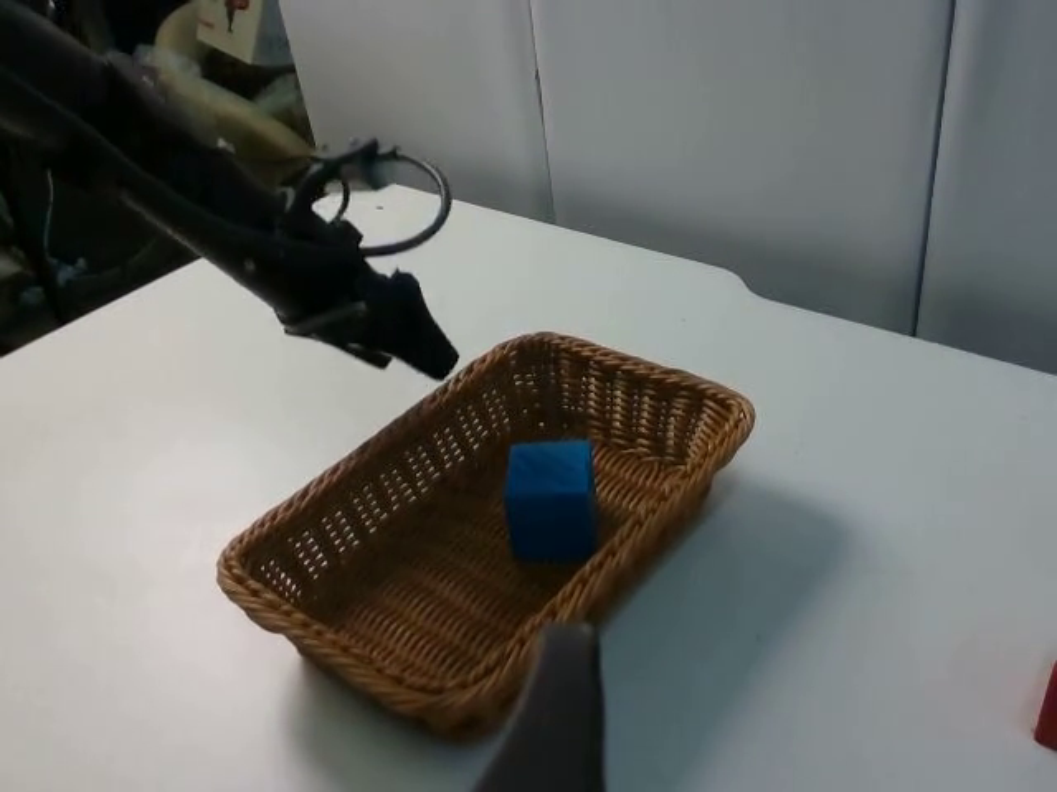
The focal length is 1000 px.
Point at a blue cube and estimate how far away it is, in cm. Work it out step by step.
Location: (549, 494)
Opposite edges: (546, 443), (553, 562)
Apparent size = √((553 - 546)² + (562 - 443)²) = 119 px
Real size ≈ 7.2 cm
Distance from the camera = focal length × real size / apparent size = 1000 × 7.2 / 119 = 60.5 cm
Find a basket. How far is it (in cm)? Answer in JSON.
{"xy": [383, 568], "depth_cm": 62.2}
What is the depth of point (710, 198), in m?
0.940
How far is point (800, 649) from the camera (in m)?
0.547
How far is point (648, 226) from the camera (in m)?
1.014
